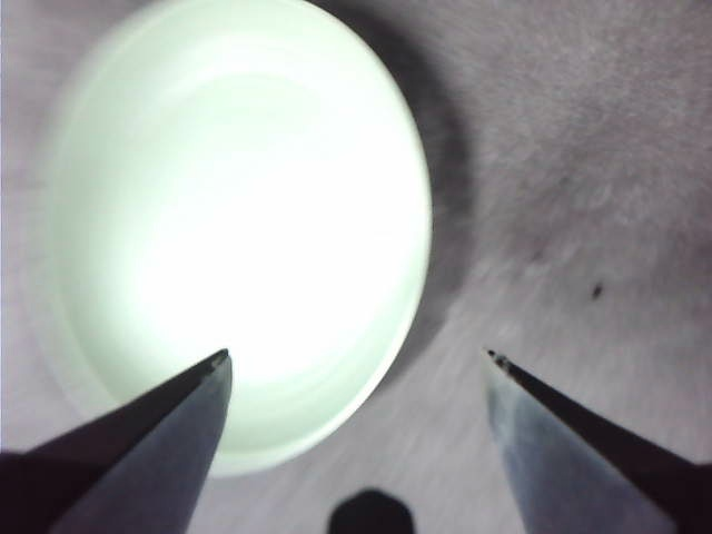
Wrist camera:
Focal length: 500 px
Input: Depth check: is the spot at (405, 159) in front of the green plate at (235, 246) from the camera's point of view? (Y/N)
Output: Y
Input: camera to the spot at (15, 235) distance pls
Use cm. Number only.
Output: 29.0
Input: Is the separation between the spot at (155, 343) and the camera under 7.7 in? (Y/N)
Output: N
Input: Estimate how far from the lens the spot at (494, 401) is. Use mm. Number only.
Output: 124
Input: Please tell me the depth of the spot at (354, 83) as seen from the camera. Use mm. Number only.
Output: 209
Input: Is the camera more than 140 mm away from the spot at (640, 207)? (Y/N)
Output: Y
